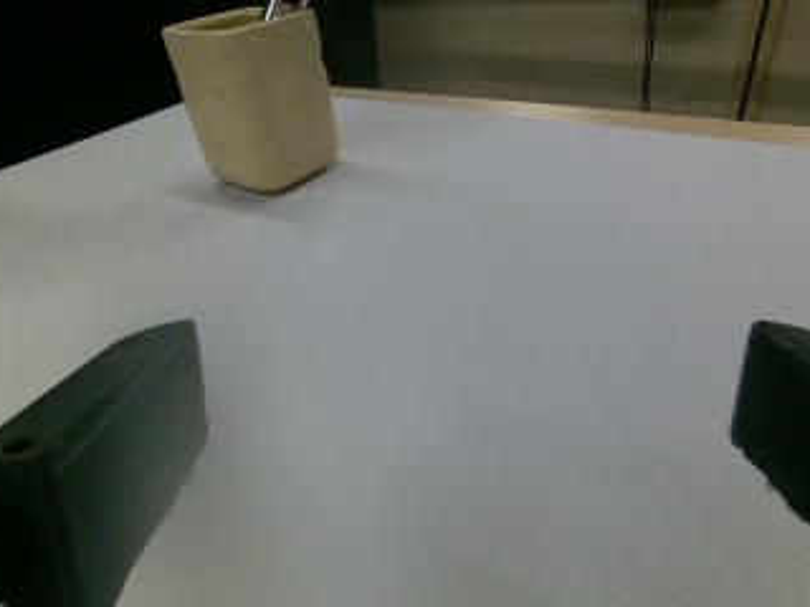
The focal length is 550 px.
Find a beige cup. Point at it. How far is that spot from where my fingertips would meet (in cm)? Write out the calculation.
Where the fingertips would meet: at (460, 334), depth ~ 11.2 cm
Beige cup: at (249, 67), depth ~ 33.6 cm
Forward = object depth - fingertip depth = 33.6 - 11.2 = 22.4 cm
Right of the fingertips ~ -11.2 cm
Down from the fingertips ~ -15.1 cm
Straight-line distance = sqrt(forward**2 + right**2 + down**2) = sqrt(22.4**2 + (-11.2)**2 + (-15.1)**2) = 29.2 cm
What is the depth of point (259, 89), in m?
0.35
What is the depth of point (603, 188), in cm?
34.0
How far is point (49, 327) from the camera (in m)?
0.28
